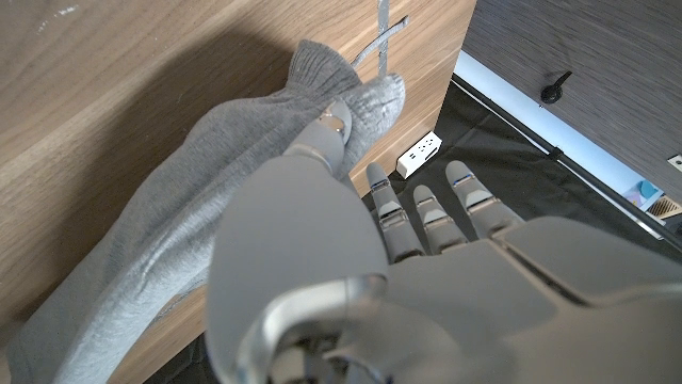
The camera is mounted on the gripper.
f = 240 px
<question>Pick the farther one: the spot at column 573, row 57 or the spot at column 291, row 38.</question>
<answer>The spot at column 573, row 57</answer>
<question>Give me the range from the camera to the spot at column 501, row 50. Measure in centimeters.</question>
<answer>About 126.3 cm</answer>
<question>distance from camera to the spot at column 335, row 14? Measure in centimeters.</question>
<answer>About 27.4 cm</answer>
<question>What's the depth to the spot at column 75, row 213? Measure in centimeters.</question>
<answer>About 25.0 cm</answer>
